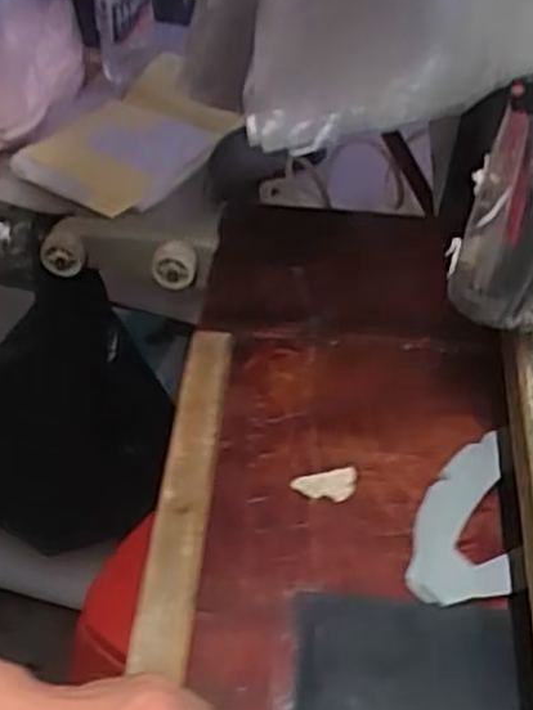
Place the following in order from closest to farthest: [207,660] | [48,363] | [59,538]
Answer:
1. [207,660]
2. [48,363]
3. [59,538]

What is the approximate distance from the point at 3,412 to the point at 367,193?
0.541 meters

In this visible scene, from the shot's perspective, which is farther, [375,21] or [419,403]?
[419,403]

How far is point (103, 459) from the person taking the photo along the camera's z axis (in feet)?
3.555

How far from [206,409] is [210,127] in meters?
0.666

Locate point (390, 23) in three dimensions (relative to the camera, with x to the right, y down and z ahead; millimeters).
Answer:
(73, -195, 555)

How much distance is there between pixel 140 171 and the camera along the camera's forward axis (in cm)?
112.9

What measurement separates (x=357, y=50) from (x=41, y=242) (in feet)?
1.235

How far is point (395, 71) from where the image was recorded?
597 mm

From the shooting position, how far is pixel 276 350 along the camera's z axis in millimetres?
706

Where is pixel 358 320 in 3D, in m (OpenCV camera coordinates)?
(0.077, -0.026, 0.734)

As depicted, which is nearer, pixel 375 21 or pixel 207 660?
pixel 207 660

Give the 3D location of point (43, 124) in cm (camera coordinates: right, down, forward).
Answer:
(-29.9, -30.1, 118.0)

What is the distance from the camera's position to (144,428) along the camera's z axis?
105.4 cm

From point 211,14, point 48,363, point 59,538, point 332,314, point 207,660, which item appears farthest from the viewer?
point 59,538

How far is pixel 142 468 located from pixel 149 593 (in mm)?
600

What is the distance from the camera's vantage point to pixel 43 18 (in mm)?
1238

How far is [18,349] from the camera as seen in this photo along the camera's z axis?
975 millimetres

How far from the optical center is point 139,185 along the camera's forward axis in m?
1.134

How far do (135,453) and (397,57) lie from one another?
2.087 feet

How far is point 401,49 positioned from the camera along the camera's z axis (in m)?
0.580

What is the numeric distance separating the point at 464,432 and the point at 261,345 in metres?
0.179

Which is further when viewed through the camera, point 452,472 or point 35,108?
point 35,108
